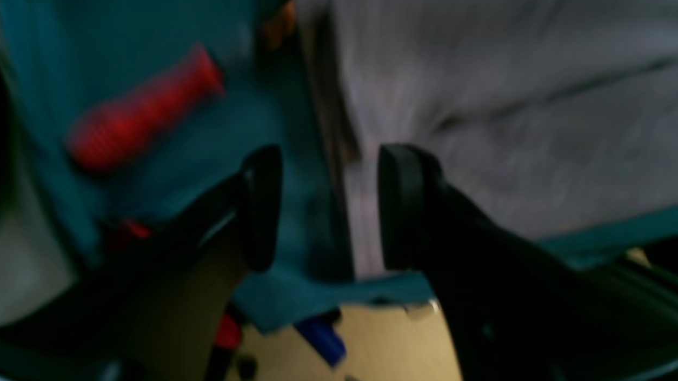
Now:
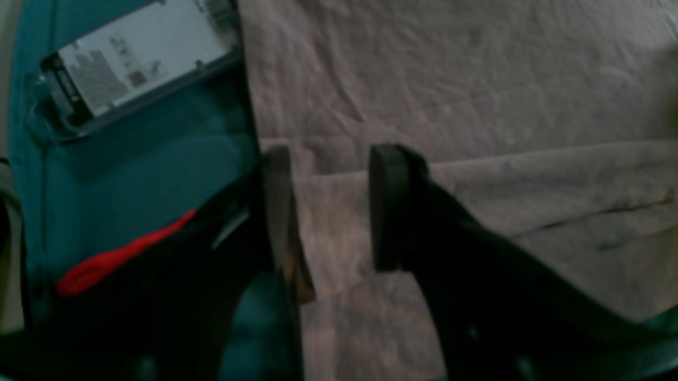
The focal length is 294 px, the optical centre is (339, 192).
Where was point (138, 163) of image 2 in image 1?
[135, 4]
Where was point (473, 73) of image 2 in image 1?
out of view
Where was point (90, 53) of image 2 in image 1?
out of view
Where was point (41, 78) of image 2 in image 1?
out of view
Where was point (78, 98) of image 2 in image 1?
out of view
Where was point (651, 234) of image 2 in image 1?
out of view
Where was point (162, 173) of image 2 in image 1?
[166, 16]
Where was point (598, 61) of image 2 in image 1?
out of view
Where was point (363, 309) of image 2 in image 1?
hidden
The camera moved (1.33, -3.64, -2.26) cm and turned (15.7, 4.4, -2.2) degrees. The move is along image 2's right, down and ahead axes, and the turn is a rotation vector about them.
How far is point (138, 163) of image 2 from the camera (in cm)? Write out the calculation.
Same point in image 1: (135, 4)
Lens distortion: small
Without the rotation = (135, 4) rotated by (-15.7, -4.4, 2.2) degrees = (134, 89)
Disparity in y = 89 − 163 = -74 px
Pixels from centre = 89 − 192 = -103 px
Depth = (focal length × move down − pixels from centre × move ahead) ÷ disparity = (294 × (-3.64) − (-103) × (-2.26)) ÷ (-74) = (-1070.16 − 232.78) ÷ (-74) = -1302.94 ÷ (-74) = 17.6 cm
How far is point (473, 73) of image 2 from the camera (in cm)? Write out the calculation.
Same point in image 1: out of view, so can't triangulate
Depth by eye ≈ 20.8 cm
